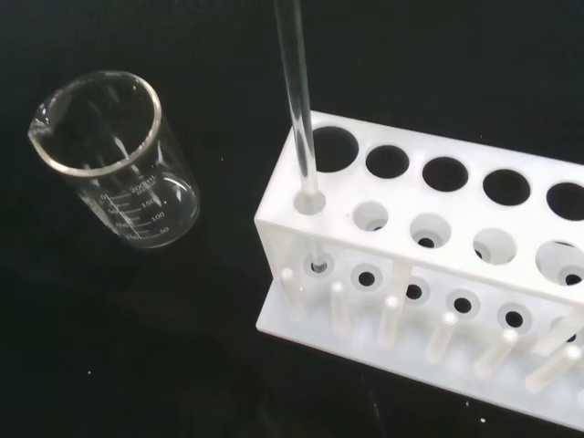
Operator: depth from camera for pixel (204, 339)
I need it in cm. A rough figure will do. Format: JSON
Robot: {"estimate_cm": 33}
Operator: Estimate the distance from the camera to pixel (338, 45). I need it in cm. A rough figure will do. Format: JSON
Robot: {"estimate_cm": 43}
Operator: whats closer to the camera pixel (374, 206) or pixel (168, 213)
Format: JSON
Robot: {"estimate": "pixel (374, 206)"}
